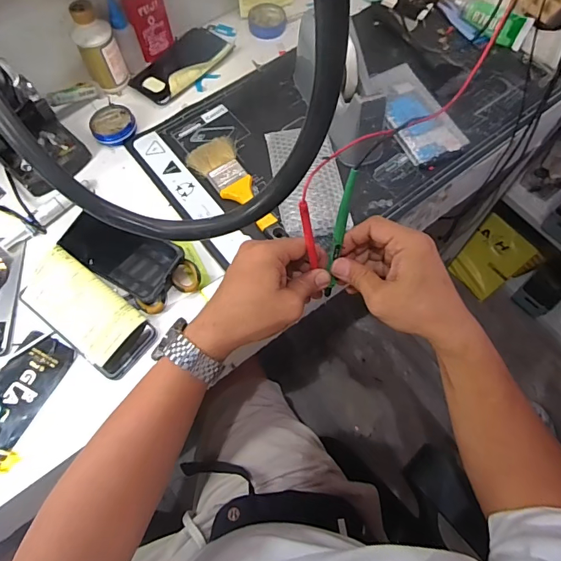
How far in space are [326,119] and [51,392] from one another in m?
0.42

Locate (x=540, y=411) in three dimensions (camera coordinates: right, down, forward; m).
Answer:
(0.700, 0.351, 1.153)

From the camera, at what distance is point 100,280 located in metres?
0.52

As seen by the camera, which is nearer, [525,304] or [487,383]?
[487,383]

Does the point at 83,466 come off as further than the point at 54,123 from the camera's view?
No

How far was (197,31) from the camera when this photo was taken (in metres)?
0.71

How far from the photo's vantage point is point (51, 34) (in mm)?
601

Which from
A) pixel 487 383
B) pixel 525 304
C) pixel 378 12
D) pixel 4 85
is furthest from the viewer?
pixel 525 304

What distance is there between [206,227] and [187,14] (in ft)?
1.70

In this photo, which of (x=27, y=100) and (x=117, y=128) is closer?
(x=27, y=100)

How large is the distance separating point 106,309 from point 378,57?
1.828ft

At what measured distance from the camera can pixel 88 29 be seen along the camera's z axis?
0.58m

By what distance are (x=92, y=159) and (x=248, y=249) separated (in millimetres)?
357

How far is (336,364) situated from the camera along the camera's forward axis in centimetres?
127.1

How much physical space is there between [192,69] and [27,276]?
1.244 ft

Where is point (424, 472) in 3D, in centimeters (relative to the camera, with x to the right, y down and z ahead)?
(18.3, 24.5, 54.6)

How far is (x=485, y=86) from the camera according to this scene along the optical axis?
2.137 ft

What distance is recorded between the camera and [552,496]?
0.39 meters

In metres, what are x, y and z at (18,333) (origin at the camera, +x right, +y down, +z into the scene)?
(-0.312, 0.063, 0.512)

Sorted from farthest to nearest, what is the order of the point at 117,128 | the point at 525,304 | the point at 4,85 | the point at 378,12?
the point at 525,304
the point at 378,12
the point at 117,128
the point at 4,85

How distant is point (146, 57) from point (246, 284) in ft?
1.60

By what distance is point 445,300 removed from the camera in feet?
1.19

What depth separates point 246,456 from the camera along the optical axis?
619 mm
